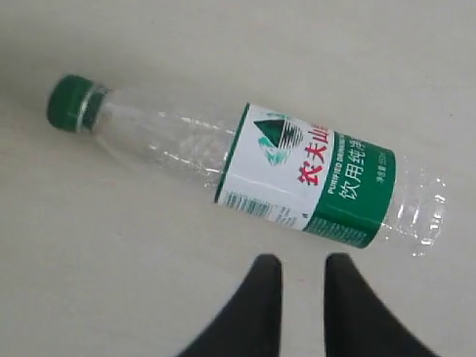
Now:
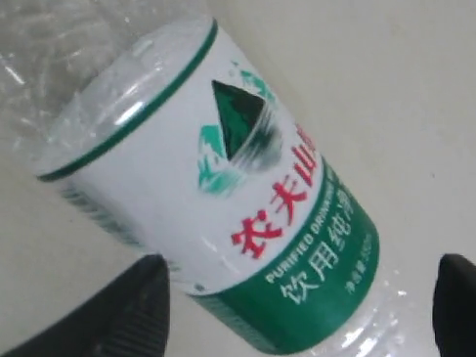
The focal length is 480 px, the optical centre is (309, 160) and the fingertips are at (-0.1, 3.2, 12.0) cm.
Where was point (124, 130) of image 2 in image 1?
[229, 157]
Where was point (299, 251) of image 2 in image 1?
[336, 172]
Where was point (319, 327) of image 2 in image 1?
[377, 208]
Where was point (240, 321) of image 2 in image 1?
[337, 225]
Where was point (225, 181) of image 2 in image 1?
[280, 156]
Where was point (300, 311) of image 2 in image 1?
[359, 202]
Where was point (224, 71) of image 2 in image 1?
[257, 117]
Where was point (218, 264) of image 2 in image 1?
[303, 196]
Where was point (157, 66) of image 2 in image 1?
[228, 131]
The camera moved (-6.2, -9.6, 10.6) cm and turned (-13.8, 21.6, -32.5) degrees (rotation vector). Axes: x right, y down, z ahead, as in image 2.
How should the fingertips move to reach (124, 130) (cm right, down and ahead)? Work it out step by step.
Same point in image 1: (229, 157)
Lens distortion: small
Corrected for the turn = (229, 157) rotated by (13.8, -21.6, 32.5) degrees = (76, -74)
Shift in y = -74 - 130 = -204 px
Pixels from centre = -74 - 160 = -234 px
Depth = (focal length · move down - pixels from centre · move ahead) / shift = (480 · (-9.6) - (-234) · 10.6) / (-204) = (-4608 - (-2480.4)) / (-204) = -2127.6 / (-204) = 10.4 cm
Right of the camera = (x - centre x) · depth / focal length = (124 - 309) · 10.4 / 480 = -4.0 cm
Down from the camera = (y - centre y) · depth / focal length = (130 - 160) · 10.4 / 480 = -0.7 cm
From the fingertips = (right, down, depth) - fingertips = (-4.0, -0.7, 10.4) - (-0.1, 3.2, 12.0) = (-3.9, -3.9, -1.6) cm
Would the fingertips close on that exact spot? no
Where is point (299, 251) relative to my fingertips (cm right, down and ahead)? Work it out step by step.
Same point in image 1: (336, 172)
Lens distortion: small
Corrected for the turn = (336, 172) rotated by (13.8, -21.6, 32.5) degrees = (180, 18)
Shift in y = 18 - 251 = -233 px
Pixels from centre = 18 - 160 = -142 px
Depth = (focal length · move down - pixels from centre · move ahead) / shift = (480 · (-9.6) - (-142) · 10.6) / (-233) = (-4608 - (-1505.2)) / (-233) = -3102.8 / (-233) = 13.3 cm
Right of the camera = (x - centre x) · depth / focal length = (299 - 309) · 13.3 / 480 = -0.3 cm
Down from the camera = (y - centre y) · depth / focal length = (251 - 160) · 13.3 / 480 = 2.5 cm
From the fingertips = (right, down, depth) - fingertips = (-0.3, 2.5, 13.3) - (-0.1, 3.2, 12.0) = (-0.2, -0.7, 1.3) cm
Would the fingertips close on that exact spot? maybe
